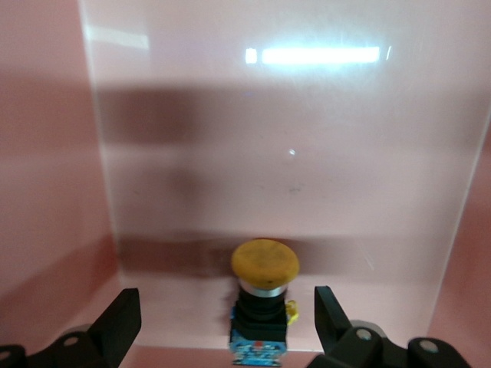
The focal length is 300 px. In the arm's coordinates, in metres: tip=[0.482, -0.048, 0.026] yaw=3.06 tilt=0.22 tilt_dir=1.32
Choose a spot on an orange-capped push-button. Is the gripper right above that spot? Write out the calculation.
Orange-capped push-button: pixel (263, 296)
Spot straight below the gripper: (231, 260)
Gap right in the picture ≈ 0.019 m
Gap up in the picture ≈ -0.003 m
Picture right, in the arm's axes = (cos(yaw), sin(yaw)) = (cos(3.06), sin(3.06)) = (-0.997, 0.082)
Picture up, in the arm's axes = (-sin(yaw), cos(yaw)) = (-0.082, -0.997)
Move = gap right * picture right + gap up * picture up = 0.019 * (-0.997, 0.082) + (-0.003) * (-0.082, -0.997) = (-0.019, 0.005) m
New position = tip + move = (0.482, -0.048) + (-0.019, 0.005) = (0.463, -0.043) m
Distance to move = sqrt((-0.019)^2 + 0.005^2) = 0.01965 m
Lined up (within 0.02 m)? 0.01965 < 0.02, so yes
